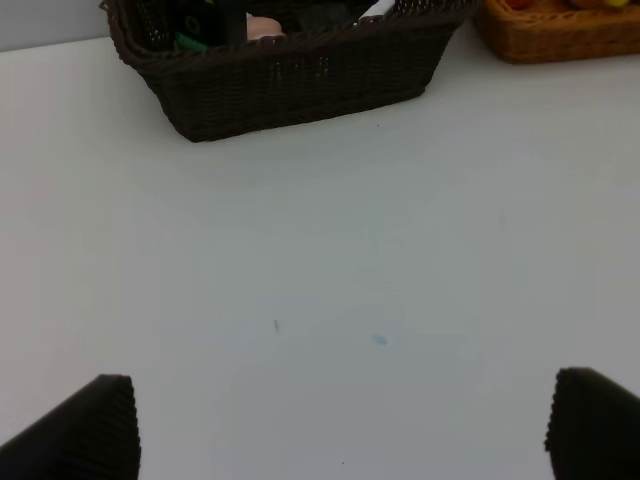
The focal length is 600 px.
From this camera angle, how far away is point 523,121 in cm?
52.8

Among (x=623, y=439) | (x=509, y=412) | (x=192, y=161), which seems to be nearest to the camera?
(x=623, y=439)

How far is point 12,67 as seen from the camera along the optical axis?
0.554 m

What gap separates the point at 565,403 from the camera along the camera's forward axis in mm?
116

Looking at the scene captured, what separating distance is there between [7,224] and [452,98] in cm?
37.6

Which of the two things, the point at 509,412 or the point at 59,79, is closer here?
the point at 509,412

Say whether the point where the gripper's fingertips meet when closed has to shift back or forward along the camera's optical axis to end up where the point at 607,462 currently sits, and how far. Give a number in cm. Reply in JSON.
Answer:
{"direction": "back", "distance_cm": 2.3}

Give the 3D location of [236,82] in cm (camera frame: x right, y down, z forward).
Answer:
(-6.5, -11.8, 44.5)

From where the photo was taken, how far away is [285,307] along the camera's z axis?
1.302 feet

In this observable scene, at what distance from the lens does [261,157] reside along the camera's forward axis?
0.489m

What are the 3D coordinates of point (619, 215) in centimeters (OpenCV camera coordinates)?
(22.0, -2.1, 45.7)

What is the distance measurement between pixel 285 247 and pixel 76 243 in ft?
0.477

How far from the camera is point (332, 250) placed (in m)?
0.429

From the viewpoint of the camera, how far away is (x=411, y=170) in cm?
48.5

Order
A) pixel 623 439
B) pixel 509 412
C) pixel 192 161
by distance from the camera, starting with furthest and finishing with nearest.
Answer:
1. pixel 192 161
2. pixel 509 412
3. pixel 623 439

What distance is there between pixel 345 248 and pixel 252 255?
0.216 feet

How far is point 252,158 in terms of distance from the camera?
489 millimetres

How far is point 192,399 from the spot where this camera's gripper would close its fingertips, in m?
0.251

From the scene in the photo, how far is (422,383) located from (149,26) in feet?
1.168

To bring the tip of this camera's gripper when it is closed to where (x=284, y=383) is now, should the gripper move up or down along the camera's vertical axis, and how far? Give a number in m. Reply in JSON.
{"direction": "down", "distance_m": 0.053}

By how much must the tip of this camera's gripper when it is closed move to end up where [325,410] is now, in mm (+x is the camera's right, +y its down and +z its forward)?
(-3, 66, 228)

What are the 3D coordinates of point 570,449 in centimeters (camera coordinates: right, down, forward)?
(4.6, 3.8, 11.4)

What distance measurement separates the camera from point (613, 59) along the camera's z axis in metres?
0.592

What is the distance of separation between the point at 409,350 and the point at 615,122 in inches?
11.90

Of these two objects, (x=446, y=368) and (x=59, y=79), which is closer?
(x=446, y=368)

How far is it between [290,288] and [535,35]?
0.318 metres

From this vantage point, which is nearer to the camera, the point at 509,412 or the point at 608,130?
the point at 509,412
